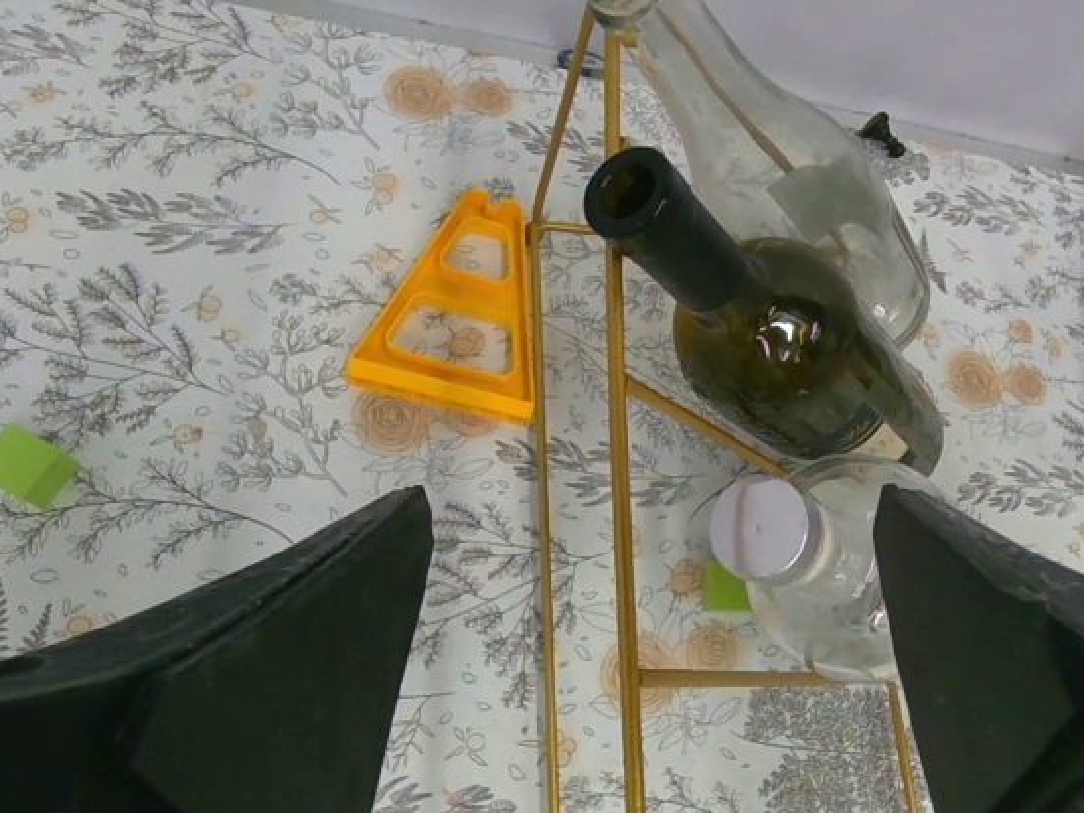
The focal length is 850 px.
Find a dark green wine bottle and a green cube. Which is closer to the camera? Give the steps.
Dark green wine bottle: pixel (792, 362), depth ~ 31.1 cm
Green cube: pixel (24, 466), depth ~ 36.1 cm
Depths: 31.1 < 36.1
Closer to the camera: dark green wine bottle
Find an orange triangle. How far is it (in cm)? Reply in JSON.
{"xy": [490, 393], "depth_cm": 44.1}
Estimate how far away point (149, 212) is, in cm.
43.8
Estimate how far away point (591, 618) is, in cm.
43.2
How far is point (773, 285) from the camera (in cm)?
30.1
